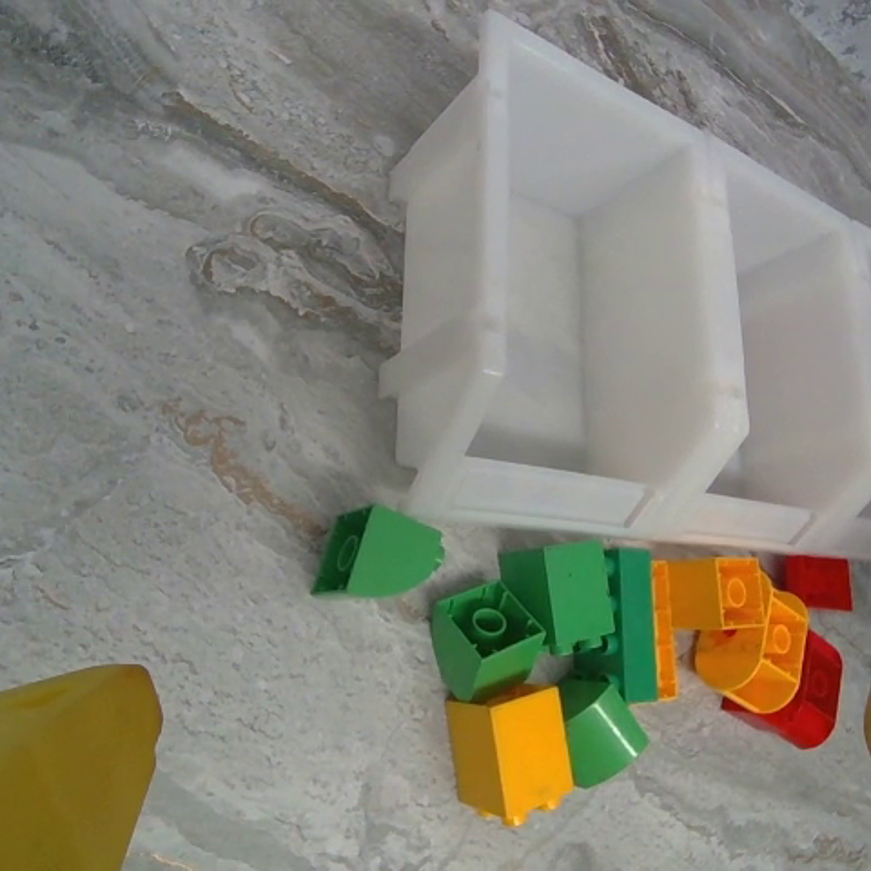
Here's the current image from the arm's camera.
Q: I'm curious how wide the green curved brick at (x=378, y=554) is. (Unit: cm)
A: Approximately 3.0 centimetres.
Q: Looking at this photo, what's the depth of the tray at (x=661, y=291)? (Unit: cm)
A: Depth: 31.4 centimetres.
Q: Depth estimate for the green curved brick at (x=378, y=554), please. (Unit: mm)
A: It's about 239 millimetres away.
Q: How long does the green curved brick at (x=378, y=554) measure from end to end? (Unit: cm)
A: Roughly 4.4 centimetres at its longest.
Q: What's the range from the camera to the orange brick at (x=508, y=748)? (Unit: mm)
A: Estimated at 251 millimetres.
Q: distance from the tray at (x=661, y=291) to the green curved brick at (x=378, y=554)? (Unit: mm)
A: I get 170 millimetres.
